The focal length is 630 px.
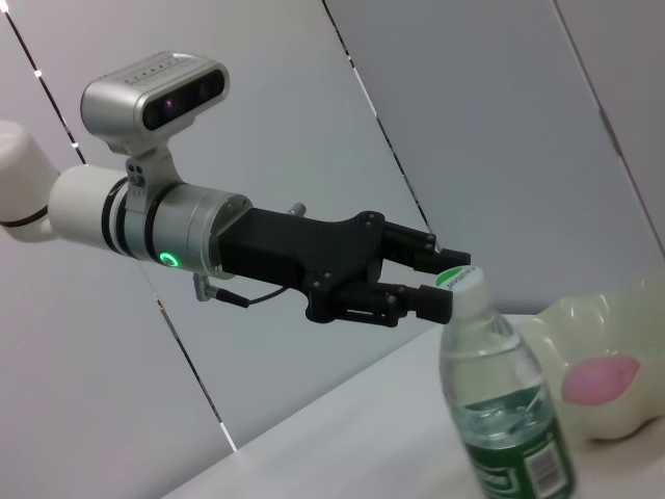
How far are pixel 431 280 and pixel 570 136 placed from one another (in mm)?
380

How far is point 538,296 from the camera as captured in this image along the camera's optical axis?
0.808 m

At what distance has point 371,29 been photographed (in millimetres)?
861

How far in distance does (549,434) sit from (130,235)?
279mm

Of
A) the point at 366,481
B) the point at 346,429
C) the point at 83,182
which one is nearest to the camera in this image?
the point at 83,182

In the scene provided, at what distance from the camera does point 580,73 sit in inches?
23.11

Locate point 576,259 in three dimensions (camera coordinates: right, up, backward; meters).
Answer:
(0.266, -0.010, -0.713)

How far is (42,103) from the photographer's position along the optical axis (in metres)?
0.813

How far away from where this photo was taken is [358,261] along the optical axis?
1.204ft

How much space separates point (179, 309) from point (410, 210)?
374 mm

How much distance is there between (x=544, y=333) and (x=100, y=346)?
548 mm

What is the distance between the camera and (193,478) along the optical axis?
818mm

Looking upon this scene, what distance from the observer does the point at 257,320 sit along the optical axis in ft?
2.900

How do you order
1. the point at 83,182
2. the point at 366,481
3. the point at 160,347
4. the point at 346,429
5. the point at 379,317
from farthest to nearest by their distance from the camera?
1. the point at 160,347
2. the point at 346,429
3. the point at 366,481
4. the point at 83,182
5. the point at 379,317

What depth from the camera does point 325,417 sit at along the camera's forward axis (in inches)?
31.78

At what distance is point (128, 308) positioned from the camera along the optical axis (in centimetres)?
82.9

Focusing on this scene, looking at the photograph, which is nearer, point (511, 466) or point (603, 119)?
point (511, 466)

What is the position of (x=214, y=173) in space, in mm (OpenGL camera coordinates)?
(-173, 108, -875)

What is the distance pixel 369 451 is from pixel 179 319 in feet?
1.111

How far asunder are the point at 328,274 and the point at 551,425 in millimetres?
151

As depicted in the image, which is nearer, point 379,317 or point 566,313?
point 379,317

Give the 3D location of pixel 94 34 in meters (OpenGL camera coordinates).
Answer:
(-0.324, 0.285, -0.839)

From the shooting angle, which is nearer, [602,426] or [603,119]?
[602,426]
